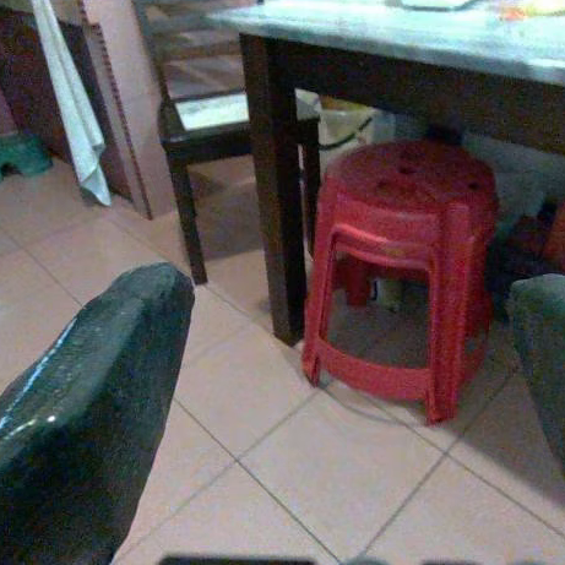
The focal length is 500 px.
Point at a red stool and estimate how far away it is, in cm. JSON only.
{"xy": [409, 208], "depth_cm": 75.3}
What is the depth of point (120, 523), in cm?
7.2
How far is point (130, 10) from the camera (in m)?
1.307
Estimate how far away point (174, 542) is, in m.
0.801
